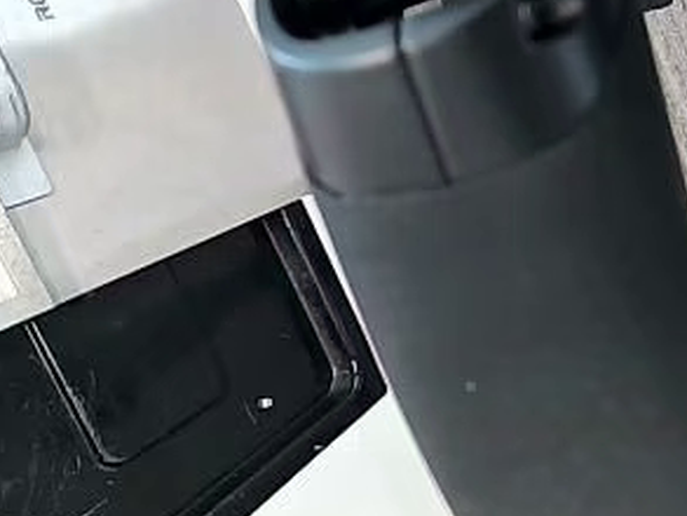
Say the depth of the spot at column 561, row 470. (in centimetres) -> 6.3 cm
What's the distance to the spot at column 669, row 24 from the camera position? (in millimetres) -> 617 mm
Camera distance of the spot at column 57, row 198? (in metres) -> 0.455 m
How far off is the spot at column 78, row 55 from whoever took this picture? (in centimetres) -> 48.8 cm
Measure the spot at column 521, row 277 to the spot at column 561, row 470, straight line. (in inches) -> 0.8 in
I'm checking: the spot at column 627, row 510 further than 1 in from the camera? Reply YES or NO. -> YES
